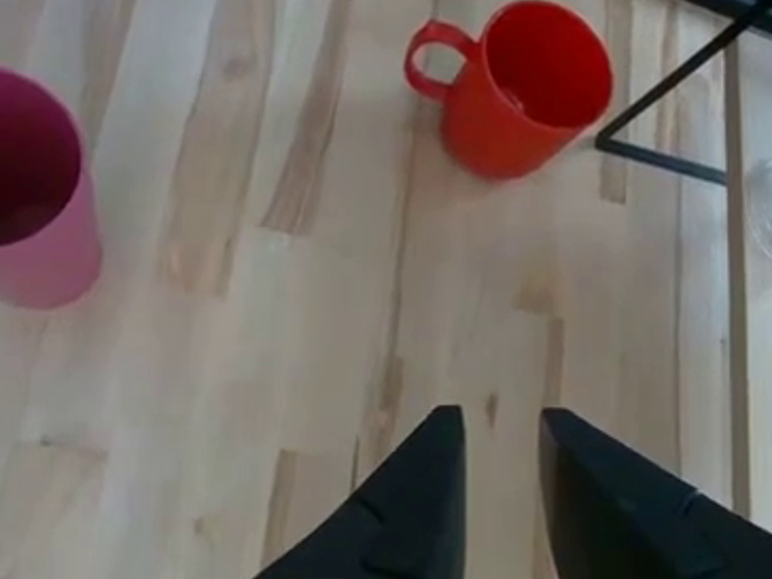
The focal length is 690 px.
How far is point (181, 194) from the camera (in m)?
0.407
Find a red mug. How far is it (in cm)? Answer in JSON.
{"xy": [533, 79], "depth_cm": 46.2}
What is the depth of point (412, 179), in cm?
46.1
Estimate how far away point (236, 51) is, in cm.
43.8
